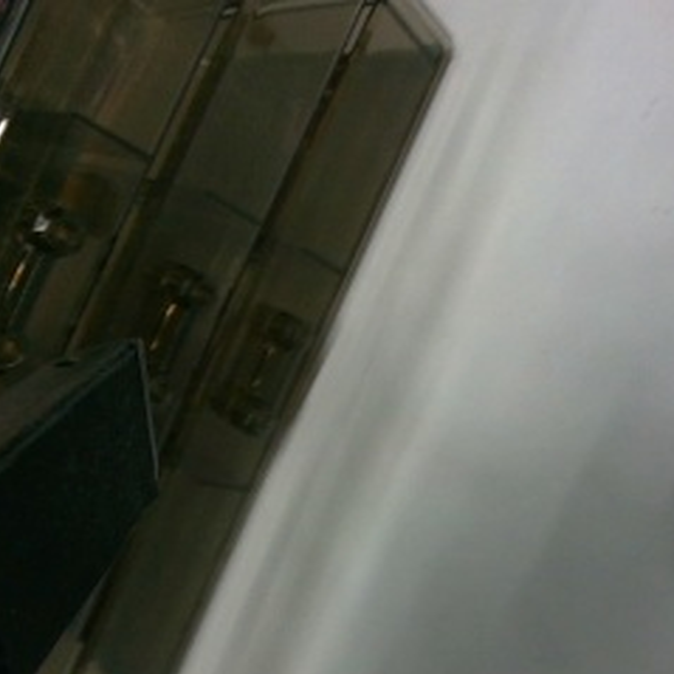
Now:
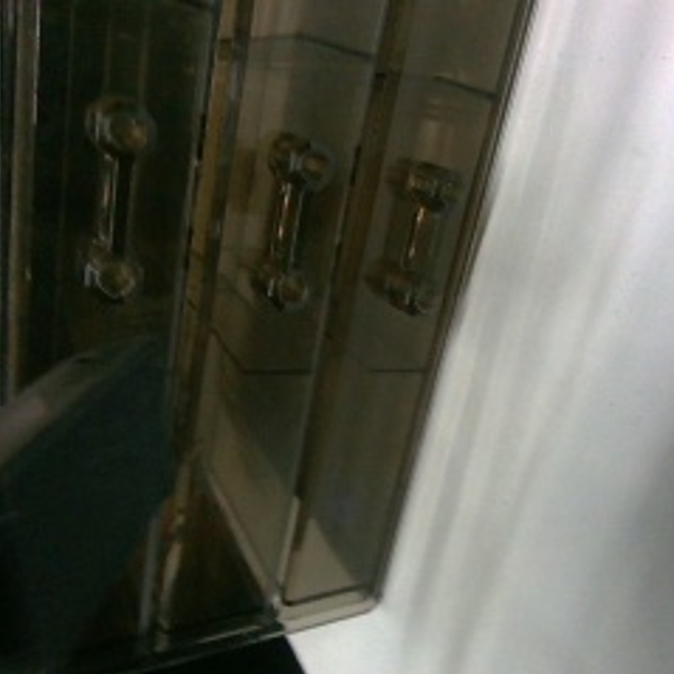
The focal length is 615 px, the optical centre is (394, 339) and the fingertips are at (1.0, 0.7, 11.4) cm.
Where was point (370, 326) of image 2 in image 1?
[206, 443]
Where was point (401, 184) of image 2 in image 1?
[259, 325]
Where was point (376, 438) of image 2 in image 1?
[187, 550]
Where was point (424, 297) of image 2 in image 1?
[262, 420]
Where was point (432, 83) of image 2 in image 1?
[299, 252]
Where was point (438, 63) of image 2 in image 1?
[305, 239]
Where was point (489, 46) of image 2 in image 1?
[344, 236]
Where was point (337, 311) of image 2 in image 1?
[181, 424]
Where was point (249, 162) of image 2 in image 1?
[142, 284]
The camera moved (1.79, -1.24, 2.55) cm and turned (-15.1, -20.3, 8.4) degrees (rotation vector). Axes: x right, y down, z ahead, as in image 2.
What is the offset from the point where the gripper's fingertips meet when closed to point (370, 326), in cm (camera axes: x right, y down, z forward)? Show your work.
In image 1: (206, 443)
Lens distortion: small
Corrected for the turn = (206, 443) rotated by (15.1, 20.3, -8.4) degrees = (435, 287)
Shift in x = 435 − 370 = 65 px
Pixels from centre = 435 − 394 = 41 px
Depth = (focal length × move right − pixels from centre × move ahead) ÷ shift = (615 × 1.79 − 41 × 2.55) ÷ 65 = (1100.85 − 104.55) ÷ 65 = 996.3 ÷ 65 = 15.3 cm
Right of the camera = (x − centre x) × depth ÷ focal length = (370 − 394) × 15.3 ÷ 615 = -0.6 cm
Down from the camera = (y − centre y) × depth ÷ focal length = (326 − 339) × 15.3 ÷ 615 = -0.3 cm
From the fingertips = (right, down, depth) − fingertips = (-0.6, -0.3, 15.3) − (1.0, 0.7, 11.4) = (-1.6, -1.0, 3.9) cm
If I closed now, would that point be between the fingertips? no
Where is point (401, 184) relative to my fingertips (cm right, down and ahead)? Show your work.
In image 1: (259, 325)
Lens distortion: small
Corrected for the turn = (259, 325) rotated by (15.1, 20.3, -8.4) degrees = (466, 163)
Shift in x = 466 − 401 = 65 px
Pixels from centre = 466 − 394 = 72 px
Depth = (focal length × move right − pixels from centre × move ahead) ÷ shift = (615 × 1.79 − 72 × 2.55) ÷ 65 = (1100.85 − 183.6) ÷ 65 = 917.25 ÷ 65 = 14.1 cm
Right of the camera = (x − centre x) × depth ÷ focal length = (401 − 394) × 14.1 ÷ 615 = 0.2 cm
Down from the camera = (y − centre y) × depth ÷ focal length = (184 − 339) × 14.1 ÷ 615 = -3.6 cm
From the fingertips = (right, down, depth) − fingertips = (0.2, -3.6, 14.1) − (1.0, 0.7, 11.4) = (-0.8, -4.3, 2.7) cm
If I closed now, would that point be between the fingertips? no
